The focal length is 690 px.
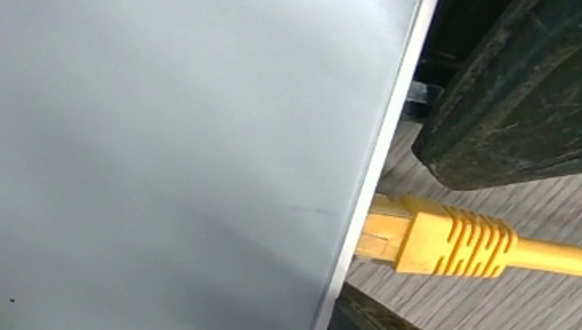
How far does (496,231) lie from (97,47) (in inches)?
3.39

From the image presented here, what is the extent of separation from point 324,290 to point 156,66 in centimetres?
5.0

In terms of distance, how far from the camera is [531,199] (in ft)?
0.54

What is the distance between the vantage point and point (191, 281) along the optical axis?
0.12 metres

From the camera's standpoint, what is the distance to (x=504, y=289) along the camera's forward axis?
17.3 centimetres

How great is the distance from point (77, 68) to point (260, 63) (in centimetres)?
2.8

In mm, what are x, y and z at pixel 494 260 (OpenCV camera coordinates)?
(39, 19, 146)

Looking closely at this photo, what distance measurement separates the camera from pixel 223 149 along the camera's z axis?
11.3 centimetres

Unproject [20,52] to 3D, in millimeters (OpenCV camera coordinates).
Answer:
(-41, -18, 101)

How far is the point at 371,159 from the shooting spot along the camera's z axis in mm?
118

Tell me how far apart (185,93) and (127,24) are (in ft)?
0.05

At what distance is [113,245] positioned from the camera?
0.12m

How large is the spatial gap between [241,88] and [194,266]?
0.106 ft

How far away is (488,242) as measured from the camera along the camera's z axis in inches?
5.67

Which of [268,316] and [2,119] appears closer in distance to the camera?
[2,119]

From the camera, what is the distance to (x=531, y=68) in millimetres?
104

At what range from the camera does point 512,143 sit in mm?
121

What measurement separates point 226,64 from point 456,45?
4.3cm

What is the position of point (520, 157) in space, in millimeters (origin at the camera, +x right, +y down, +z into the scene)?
(37, -1, 124)
